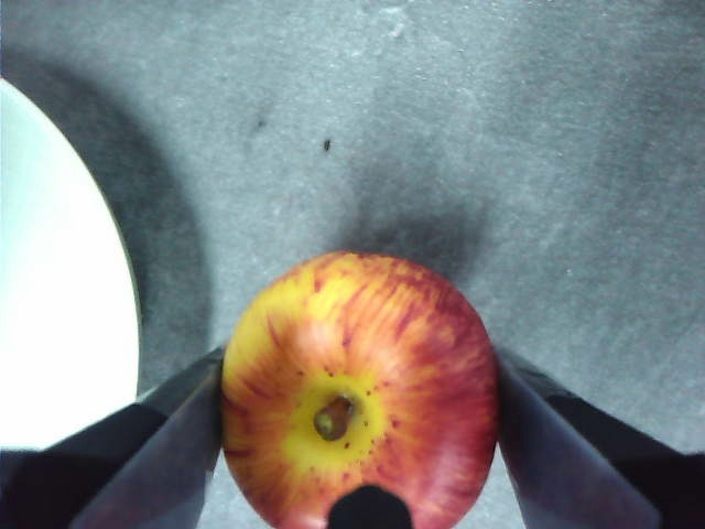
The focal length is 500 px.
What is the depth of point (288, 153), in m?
0.171
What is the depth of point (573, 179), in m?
0.161
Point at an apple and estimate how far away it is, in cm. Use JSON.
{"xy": [360, 363], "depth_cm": 10.3}
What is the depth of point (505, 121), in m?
0.163
